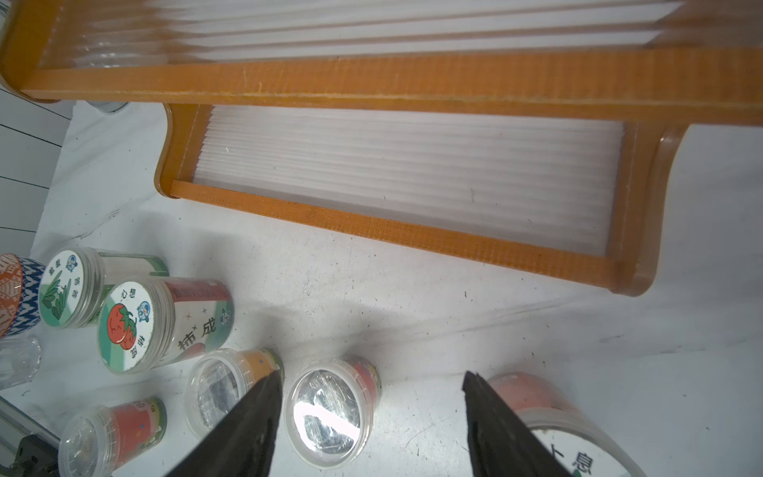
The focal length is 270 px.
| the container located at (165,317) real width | 8.1 centimetres |
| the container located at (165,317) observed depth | 24.2 centimetres |
